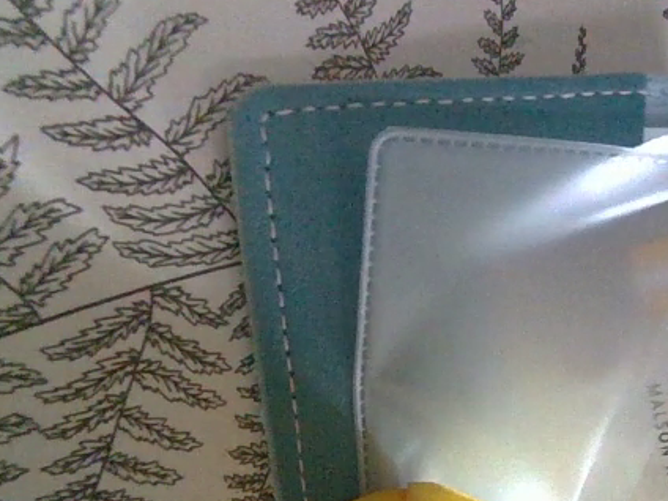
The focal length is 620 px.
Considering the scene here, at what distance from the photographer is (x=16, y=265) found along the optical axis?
0.07m

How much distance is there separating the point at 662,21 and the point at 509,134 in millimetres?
59

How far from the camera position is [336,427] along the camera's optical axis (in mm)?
82

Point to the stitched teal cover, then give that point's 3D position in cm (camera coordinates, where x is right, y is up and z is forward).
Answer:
(304, 260), at (-0.4, -0.1, 7.8)

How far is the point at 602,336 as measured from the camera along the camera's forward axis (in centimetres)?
8.9

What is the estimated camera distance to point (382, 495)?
8.4 centimetres

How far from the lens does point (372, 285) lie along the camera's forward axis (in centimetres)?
8.1

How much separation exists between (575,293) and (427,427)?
0.03m

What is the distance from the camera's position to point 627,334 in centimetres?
8.9

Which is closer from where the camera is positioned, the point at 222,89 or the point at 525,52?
the point at 222,89

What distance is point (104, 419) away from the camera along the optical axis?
0.07 m

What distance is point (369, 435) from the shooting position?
84 millimetres

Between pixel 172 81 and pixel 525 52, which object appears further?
pixel 525 52

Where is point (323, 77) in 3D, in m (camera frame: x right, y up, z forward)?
(-0.001, 0.022, 0.082)

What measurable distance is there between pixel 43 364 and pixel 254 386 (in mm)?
25

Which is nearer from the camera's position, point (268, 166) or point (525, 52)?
point (268, 166)

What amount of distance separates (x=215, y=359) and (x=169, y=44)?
0.04 meters

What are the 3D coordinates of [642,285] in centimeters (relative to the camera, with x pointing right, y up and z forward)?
(4.6, -0.5, 8.7)
